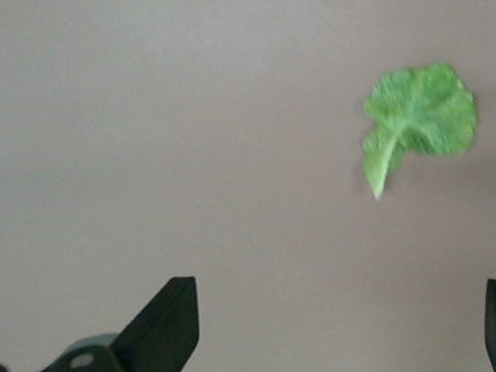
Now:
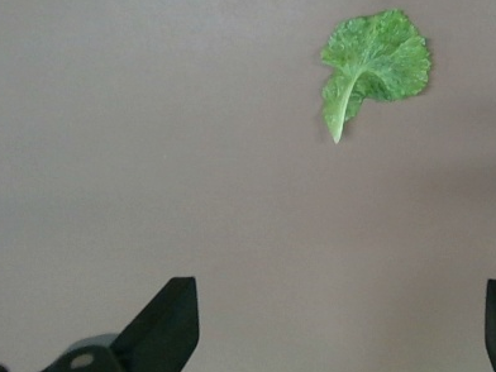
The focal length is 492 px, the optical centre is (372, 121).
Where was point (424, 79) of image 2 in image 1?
[469, 136]
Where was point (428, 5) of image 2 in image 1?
[476, 59]
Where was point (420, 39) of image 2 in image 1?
[467, 95]
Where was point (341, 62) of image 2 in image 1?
[384, 115]
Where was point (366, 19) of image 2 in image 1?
[412, 72]
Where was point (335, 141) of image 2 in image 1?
[375, 195]
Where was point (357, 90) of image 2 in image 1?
[399, 144]
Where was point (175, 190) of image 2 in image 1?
[208, 234]
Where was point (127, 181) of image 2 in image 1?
[159, 223]
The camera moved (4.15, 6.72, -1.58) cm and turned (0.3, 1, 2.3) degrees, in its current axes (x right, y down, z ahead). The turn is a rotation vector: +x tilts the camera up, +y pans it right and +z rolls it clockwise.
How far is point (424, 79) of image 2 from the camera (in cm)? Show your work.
In image 1: (469, 136)
Lens distortion: small
With the camera's turn undone = (469, 136) rotated by (-0.3, -1, -2.3) degrees = (461, 135)
Disparity in y = 135 - 79 = 56 px
Pixels from centre = 135 - 121 = 14 px
Depth = (focal length * move down - pixels from centre * move ahead) / disparity = (492 * 6.72 - 14 * (-1.58)) / 56 = (3306.24 - (-22.12)) / 56 = 3328.36 / 56 = 59.4 cm
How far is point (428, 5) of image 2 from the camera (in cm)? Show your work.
In image 1: (476, 59)
Lens distortion: small
With the camera's turn undone = (476, 59) rotated by (-0.3, -1, -2.3) degrees = (464, 58)
Disparity in y = 58 - 5 = 53 px
Pixels from centre = 58 - 121 = -63 px
Depth = (focal length * move down - pixels from centre * move ahead) / disparity = (492 * 6.72 - (-63) * (-1.58)) / 53 = (3306.24 - 99.54) / 53 = 3206.7 / 53 = 60.5 cm
